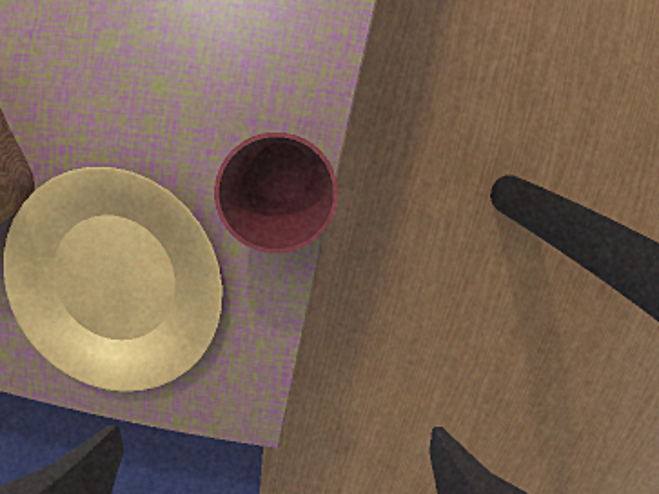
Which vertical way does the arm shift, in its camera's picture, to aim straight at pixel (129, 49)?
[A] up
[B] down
[A] up
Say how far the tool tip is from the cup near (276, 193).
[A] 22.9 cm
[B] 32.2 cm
[B] 32.2 cm
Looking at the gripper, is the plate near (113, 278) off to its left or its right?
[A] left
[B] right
[A] left
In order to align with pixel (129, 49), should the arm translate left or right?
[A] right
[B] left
[B] left
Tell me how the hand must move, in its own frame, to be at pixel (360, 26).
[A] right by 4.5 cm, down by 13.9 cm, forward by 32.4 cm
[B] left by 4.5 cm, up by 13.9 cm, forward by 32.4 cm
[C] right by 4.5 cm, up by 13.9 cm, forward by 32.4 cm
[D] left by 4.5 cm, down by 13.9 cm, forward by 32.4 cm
[C] right by 4.5 cm, up by 13.9 cm, forward by 32.4 cm
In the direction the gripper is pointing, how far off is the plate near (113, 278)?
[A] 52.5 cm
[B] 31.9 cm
[B] 31.9 cm
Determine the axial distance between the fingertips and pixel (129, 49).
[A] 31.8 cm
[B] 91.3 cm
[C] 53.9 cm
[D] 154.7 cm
[A] 31.8 cm
